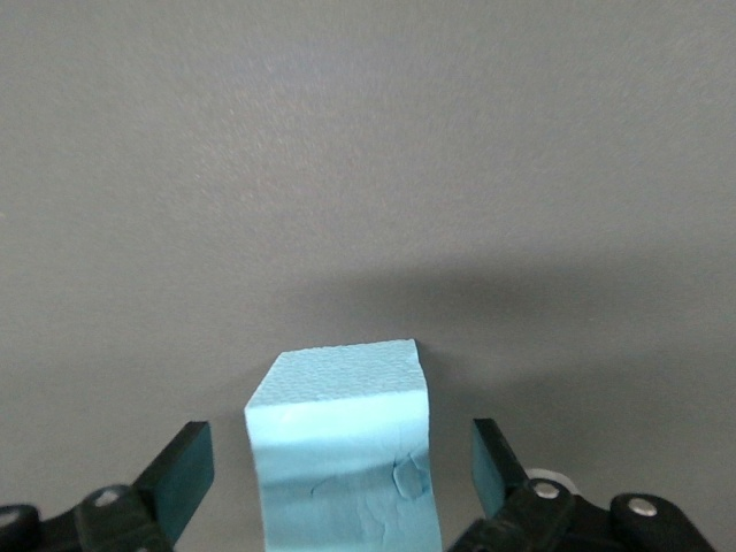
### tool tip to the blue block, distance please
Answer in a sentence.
I estimate 4.0 centimeters.

